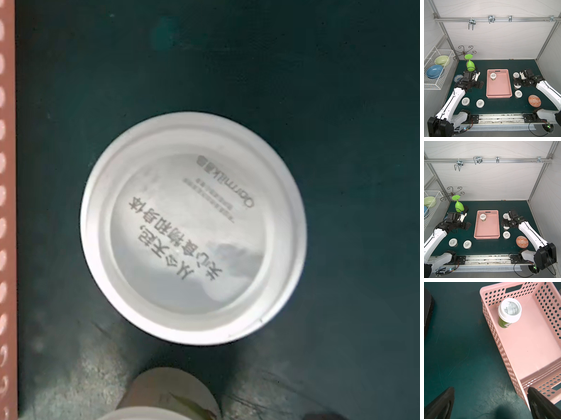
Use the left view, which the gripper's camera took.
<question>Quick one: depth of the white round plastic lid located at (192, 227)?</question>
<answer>Approximately 16.5cm.</answer>
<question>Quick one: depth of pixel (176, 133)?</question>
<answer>Approximately 15.9cm.</answer>
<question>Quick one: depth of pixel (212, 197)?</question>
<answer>Approximately 16.4cm.</answer>
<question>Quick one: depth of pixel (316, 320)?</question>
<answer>Approximately 24.2cm.</answer>
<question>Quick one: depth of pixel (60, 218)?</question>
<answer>Approximately 23.5cm.</answer>
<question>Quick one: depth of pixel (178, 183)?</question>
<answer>Approximately 16.2cm.</answer>
